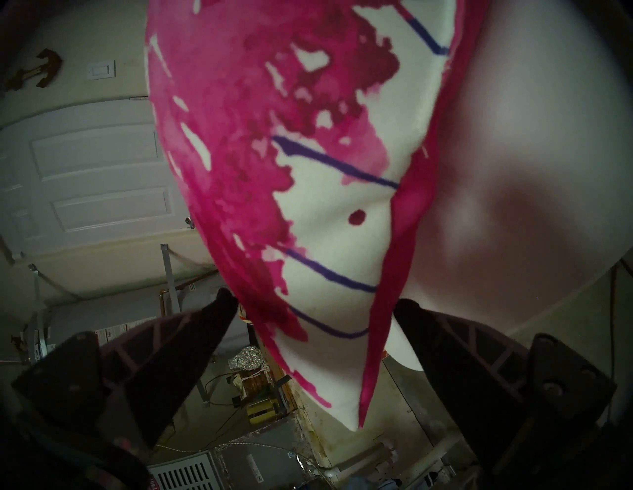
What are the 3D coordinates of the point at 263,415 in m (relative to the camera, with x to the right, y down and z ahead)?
(-0.280, 0.939, 1.205)

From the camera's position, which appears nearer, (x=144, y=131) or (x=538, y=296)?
(x=538, y=296)

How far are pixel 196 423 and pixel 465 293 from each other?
190.0cm

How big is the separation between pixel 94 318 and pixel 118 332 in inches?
8.88

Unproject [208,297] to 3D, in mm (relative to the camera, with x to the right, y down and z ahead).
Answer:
(-676, 343, 1483)

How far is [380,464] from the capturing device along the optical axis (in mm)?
991

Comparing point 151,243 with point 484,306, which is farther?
point 151,243

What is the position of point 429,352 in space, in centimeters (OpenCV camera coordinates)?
(4.2, 4.0, 8.4)

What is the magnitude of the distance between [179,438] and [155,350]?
6.335 feet

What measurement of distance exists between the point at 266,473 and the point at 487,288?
1418 millimetres

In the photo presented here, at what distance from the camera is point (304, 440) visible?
110.5cm

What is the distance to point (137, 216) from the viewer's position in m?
1.249

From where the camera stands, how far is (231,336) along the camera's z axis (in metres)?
1.440

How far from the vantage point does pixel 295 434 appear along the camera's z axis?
3.690 feet

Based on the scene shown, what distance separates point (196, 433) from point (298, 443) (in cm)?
75.9

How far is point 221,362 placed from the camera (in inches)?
59.13

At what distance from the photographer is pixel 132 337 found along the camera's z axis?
6.8cm

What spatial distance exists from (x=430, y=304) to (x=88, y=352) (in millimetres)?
218

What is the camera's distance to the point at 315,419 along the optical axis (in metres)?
1.107

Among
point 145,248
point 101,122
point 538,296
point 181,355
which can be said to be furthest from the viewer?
point 145,248

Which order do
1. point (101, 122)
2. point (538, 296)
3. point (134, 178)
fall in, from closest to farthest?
point (538, 296) → point (101, 122) → point (134, 178)

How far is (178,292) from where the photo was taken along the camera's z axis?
147.2 cm
